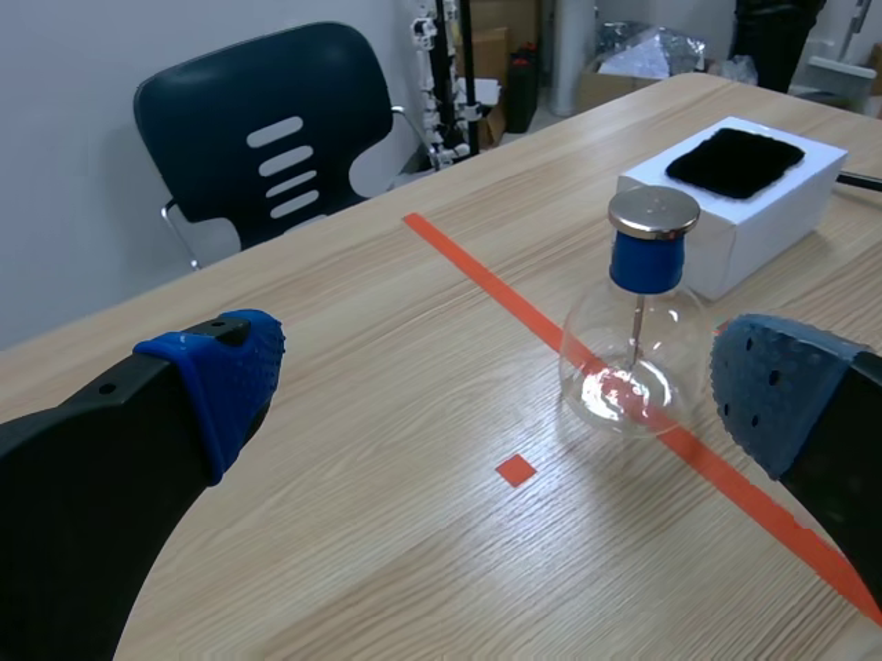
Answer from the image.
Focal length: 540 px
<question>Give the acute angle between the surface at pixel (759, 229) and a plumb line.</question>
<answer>Approx. 0°</answer>
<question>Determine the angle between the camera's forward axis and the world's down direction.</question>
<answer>Approx. 47°</answer>
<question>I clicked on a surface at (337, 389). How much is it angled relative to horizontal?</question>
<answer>Approx. 0°</answer>
